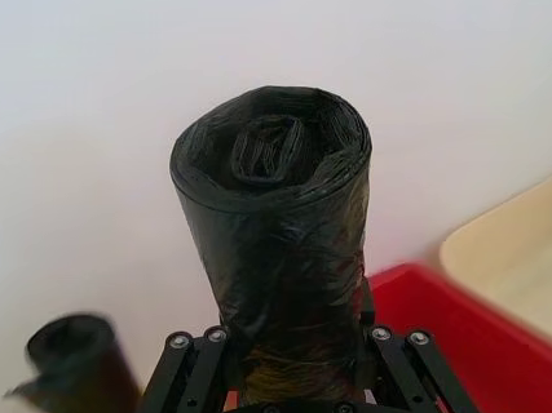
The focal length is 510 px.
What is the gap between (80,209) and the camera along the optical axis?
0.886 ft

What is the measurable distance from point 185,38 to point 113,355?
0.168 metres

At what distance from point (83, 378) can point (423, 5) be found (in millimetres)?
307

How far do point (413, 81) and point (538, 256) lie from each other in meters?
0.237

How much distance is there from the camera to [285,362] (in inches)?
5.46

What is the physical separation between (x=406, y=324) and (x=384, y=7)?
9.28 inches

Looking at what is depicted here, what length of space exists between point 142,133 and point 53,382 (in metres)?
0.133

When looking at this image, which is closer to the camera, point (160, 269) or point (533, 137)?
point (160, 269)

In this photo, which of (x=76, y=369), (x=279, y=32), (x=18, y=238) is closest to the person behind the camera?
(x=76, y=369)

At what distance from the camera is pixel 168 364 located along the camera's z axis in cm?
14.1

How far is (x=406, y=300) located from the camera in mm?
398

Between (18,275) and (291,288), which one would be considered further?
(18,275)

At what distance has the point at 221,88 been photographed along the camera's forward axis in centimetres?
29.4

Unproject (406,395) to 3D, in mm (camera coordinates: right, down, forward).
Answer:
(33, 48, 126)

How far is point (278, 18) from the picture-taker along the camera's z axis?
301 millimetres

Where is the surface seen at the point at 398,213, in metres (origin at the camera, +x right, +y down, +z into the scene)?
(0.095, 0.006, 0.393)

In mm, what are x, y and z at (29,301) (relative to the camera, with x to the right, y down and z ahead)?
(-132, 51, 268)

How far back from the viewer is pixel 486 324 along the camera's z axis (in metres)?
0.334

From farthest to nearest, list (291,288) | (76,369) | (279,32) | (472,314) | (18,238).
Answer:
(472,314)
(279,32)
(18,238)
(76,369)
(291,288)

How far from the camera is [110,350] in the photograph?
0.787ft

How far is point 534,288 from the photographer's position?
45.5 centimetres

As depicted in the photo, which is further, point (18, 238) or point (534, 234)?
point (534, 234)

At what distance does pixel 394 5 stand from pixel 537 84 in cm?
16.8
